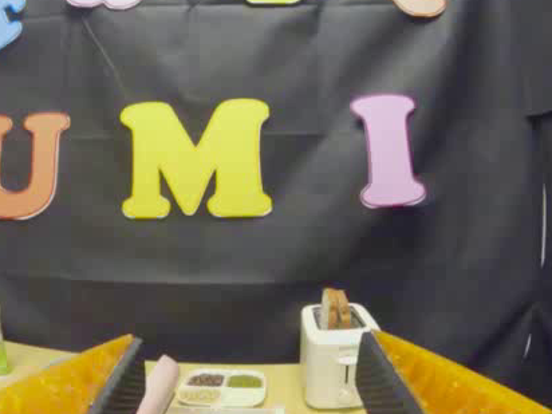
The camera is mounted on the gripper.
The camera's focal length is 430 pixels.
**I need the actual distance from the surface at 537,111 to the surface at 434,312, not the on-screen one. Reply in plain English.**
Roughly 63 centimetres.

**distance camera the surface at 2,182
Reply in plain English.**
89 centimetres, roughly.

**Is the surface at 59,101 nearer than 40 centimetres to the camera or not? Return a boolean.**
false

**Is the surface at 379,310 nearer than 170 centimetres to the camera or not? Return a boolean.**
true

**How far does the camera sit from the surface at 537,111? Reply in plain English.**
The depth is 93 centimetres.

